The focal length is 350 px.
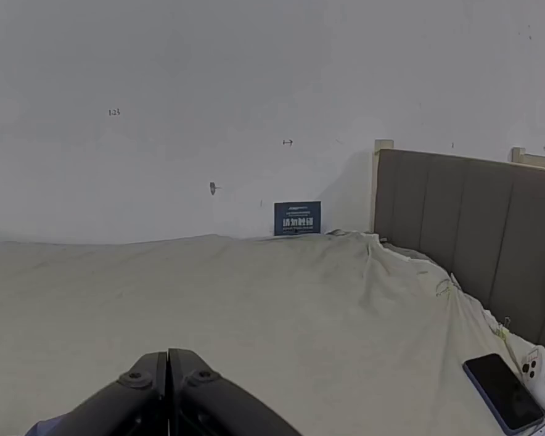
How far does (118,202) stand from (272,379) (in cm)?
90.8

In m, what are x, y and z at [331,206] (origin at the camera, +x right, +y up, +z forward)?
(0.225, 0.040, 1.320)

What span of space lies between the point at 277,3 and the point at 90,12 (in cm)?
67.9

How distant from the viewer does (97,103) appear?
41.91 inches

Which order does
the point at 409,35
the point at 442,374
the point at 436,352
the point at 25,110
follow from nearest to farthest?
1. the point at 442,374
2. the point at 436,352
3. the point at 25,110
4. the point at 409,35

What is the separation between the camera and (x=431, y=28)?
1.256 m

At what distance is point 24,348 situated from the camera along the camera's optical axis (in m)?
0.474

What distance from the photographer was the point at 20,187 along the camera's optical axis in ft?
3.485

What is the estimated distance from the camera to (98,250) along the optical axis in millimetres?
1019

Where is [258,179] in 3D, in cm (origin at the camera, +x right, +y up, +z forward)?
(-4.9, 13.5, 124.3)

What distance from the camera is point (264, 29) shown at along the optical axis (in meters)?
1.131

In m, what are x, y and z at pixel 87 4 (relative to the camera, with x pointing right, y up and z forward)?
(-0.614, 0.777, 0.971)

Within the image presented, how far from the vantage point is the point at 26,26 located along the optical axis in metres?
0.931

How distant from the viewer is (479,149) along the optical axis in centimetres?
141.2

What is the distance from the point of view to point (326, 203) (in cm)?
131.4

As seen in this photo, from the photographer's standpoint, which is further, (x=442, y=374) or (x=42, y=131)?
(x=42, y=131)

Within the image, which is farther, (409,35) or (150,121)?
(409,35)

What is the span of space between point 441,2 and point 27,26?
66.10 inches

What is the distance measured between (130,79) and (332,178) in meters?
0.807

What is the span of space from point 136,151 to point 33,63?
0.525 meters

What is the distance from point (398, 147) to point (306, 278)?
2.452ft

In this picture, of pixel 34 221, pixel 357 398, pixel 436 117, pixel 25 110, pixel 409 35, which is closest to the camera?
pixel 357 398

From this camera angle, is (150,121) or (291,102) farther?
(291,102)
